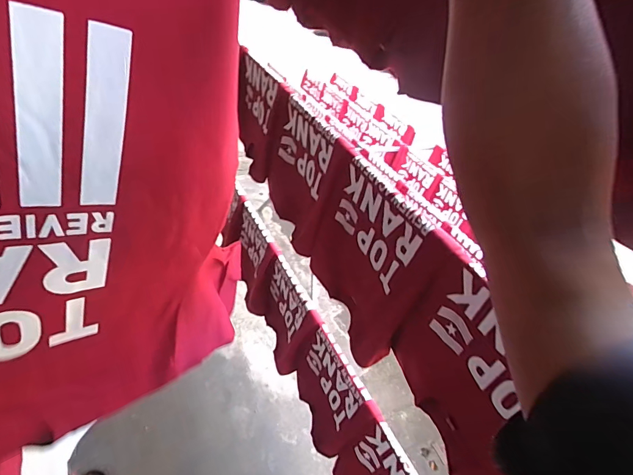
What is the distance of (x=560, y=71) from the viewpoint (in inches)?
7.95

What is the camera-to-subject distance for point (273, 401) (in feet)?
5.341

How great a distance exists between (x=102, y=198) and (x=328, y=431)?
1064 millimetres

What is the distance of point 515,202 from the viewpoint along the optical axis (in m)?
0.230

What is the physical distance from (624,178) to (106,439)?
1.676 m

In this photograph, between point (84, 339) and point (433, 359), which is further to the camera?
point (433, 359)

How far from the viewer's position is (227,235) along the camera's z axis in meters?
1.646

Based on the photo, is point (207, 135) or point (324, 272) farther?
point (324, 272)

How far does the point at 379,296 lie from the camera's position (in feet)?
2.490

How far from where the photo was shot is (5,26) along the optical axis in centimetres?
18.0

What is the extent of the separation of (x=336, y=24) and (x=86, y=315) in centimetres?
62.3

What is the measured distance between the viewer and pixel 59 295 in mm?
316

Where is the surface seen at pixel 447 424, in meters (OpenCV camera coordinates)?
(0.232, 0.334, 0.685)

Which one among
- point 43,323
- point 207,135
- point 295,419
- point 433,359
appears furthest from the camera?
point 295,419

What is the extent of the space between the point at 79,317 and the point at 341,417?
34.53 inches

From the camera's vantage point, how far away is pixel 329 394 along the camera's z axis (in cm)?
111.5

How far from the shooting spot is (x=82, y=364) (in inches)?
15.69

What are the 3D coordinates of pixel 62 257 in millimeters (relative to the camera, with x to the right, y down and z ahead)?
(-211, 17, 291)

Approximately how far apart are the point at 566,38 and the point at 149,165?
27.0 cm

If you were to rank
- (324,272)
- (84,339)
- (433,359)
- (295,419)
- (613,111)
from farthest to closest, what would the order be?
(295,419) → (324,272) → (433,359) → (84,339) → (613,111)

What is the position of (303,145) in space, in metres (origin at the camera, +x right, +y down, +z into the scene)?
(-0.036, -0.233, 0.937)

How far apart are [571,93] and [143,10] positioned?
0.240m

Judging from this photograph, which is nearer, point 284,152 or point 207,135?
point 207,135
